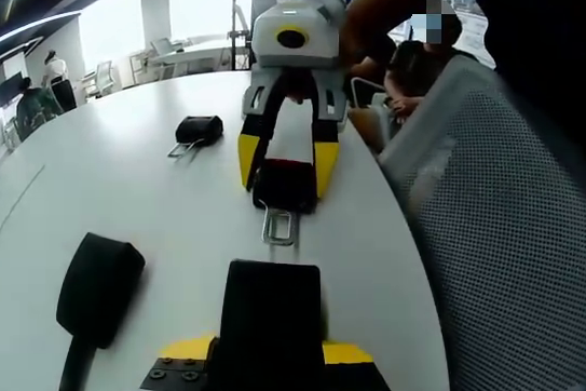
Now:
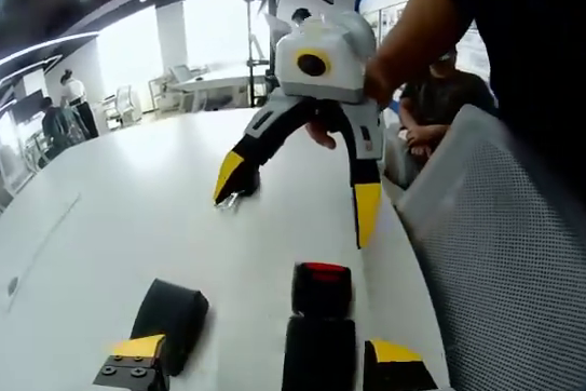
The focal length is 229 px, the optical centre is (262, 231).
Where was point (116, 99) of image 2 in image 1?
[95, 76]
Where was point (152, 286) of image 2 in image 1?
[84, 241]
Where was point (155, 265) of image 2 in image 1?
[101, 222]
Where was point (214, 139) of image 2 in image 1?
[182, 99]
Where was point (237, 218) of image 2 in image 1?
[192, 170]
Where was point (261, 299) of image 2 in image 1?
[207, 255]
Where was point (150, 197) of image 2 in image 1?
[108, 156]
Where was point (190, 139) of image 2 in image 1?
[158, 101]
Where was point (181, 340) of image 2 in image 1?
[107, 303]
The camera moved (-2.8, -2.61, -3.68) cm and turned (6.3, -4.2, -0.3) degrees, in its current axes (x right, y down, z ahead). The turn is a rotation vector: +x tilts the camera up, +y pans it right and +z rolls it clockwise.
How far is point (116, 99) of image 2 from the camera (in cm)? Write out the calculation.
Match in image 1: (95, 76)
Lens distortion: too large to triangulate
Depth ~ 290.8 cm
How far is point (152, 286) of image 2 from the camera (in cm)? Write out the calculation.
Match in image 1: (84, 241)
Lens distortion: too large to triangulate
Depth ~ 18.1 cm
